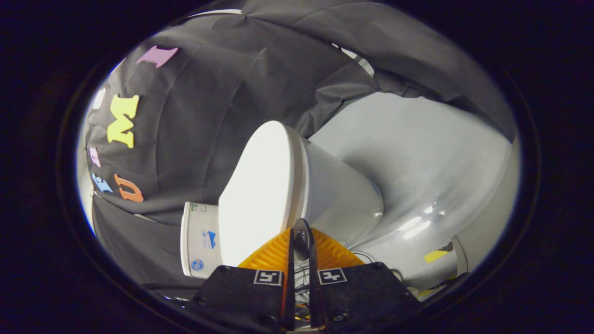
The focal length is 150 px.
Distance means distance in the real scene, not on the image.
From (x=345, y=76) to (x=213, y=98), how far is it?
2.301ft

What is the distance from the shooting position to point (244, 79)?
0.61 meters

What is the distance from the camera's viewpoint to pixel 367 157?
20.62 inches

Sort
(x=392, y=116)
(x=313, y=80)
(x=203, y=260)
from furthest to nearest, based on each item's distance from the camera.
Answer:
1. (x=313, y=80)
2. (x=392, y=116)
3. (x=203, y=260)

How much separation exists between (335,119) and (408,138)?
1.456 ft

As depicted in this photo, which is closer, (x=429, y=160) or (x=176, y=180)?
(x=429, y=160)

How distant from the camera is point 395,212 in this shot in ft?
1.22

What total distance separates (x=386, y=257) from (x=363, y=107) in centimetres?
71.0

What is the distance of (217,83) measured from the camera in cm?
56.8

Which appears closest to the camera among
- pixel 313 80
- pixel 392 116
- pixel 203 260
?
pixel 203 260

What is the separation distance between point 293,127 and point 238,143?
1.207 ft

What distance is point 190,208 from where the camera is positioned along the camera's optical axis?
1.472 ft

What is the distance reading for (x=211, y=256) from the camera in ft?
1.17

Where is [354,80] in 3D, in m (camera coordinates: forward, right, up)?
(0.570, 0.262, 0.501)

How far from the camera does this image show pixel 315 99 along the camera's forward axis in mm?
767

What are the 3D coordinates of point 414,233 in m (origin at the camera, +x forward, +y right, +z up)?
(0.287, 0.320, -0.208)

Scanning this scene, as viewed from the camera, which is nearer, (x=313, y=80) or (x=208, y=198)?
(x=313, y=80)

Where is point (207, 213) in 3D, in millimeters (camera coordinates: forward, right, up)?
(487, -375, -204)

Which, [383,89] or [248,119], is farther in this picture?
[248,119]

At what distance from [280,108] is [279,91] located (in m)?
0.13

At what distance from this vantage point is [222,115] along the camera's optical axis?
71.4 centimetres

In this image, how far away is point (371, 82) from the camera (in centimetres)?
53.5

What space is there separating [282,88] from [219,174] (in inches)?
30.95
